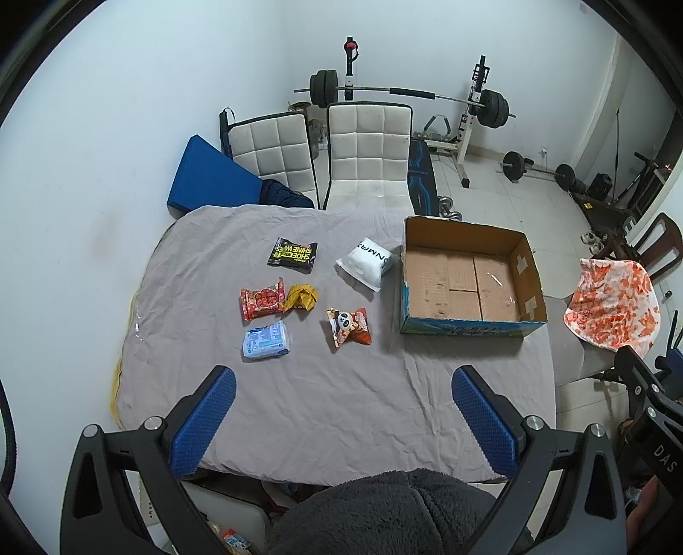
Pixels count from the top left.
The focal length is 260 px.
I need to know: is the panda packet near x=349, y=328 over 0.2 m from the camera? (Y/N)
Y.
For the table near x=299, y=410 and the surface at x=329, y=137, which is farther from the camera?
The surface at x=329, y=137.
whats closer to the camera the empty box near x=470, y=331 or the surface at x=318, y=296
The empty box near x=470, y=331.
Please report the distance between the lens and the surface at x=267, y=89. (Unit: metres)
1.266 m.
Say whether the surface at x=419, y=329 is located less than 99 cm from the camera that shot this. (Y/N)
Y.
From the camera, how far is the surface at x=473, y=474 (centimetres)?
39.4 cm.
